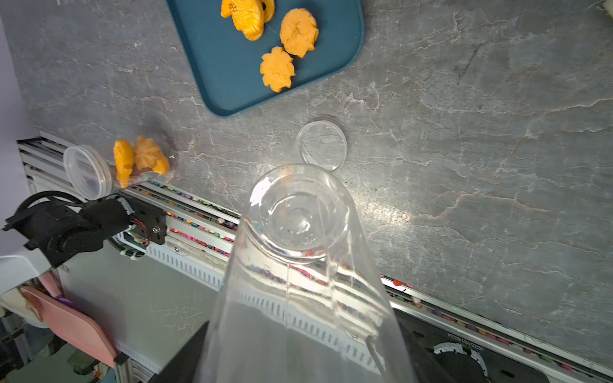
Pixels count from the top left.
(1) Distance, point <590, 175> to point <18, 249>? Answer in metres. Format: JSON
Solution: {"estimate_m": 0.665}
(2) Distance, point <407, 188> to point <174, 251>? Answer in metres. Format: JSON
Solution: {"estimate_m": 0.425}
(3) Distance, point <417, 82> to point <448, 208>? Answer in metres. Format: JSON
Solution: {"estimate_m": 0.135}
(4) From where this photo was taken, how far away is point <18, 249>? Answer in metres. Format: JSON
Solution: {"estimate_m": 0.322}
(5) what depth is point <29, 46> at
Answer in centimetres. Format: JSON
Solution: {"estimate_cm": 43.1}
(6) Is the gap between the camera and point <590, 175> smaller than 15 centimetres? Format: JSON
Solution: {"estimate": false}
